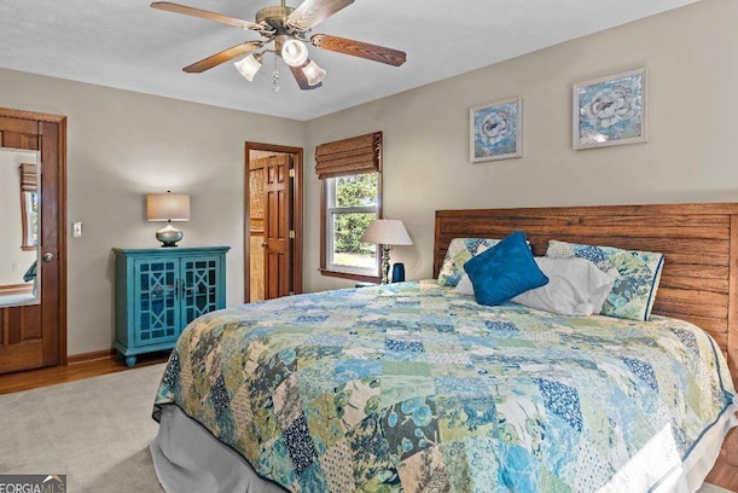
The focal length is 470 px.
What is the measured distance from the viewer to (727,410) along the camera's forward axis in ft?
7.25

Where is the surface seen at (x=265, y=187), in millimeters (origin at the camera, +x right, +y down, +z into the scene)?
(-1351, -764, 6103)

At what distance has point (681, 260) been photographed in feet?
8.28

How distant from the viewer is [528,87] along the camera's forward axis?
10.9ft

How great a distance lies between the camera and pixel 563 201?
10.3ft

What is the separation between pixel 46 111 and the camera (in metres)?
3.92

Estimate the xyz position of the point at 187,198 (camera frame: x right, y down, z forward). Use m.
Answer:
(-1.70, -0.45, 4.42)

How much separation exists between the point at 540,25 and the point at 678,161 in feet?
3.76

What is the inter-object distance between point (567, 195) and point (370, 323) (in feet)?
5.77

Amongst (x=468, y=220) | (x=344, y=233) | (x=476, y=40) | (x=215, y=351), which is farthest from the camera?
(x=344, y=233)

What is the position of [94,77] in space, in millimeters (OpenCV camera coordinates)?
(-2323, -1429, 3984)

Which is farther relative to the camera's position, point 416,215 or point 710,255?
point 416,215

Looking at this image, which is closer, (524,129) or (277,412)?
(277,412)

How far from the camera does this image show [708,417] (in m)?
2.04

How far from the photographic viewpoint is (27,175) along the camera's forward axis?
3904mm

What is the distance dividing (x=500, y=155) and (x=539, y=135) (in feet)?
1.08

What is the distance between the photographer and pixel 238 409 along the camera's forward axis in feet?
6.35

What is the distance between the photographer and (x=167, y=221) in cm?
462

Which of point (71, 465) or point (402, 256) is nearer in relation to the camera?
point (71, 465)

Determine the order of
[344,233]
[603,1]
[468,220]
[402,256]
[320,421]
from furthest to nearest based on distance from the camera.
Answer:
[344,233] → [402,256] → [468,220] → [603,1] → [320,421]

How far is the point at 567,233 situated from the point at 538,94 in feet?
3.32

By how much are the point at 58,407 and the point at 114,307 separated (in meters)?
1.35

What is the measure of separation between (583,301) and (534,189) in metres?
1.06
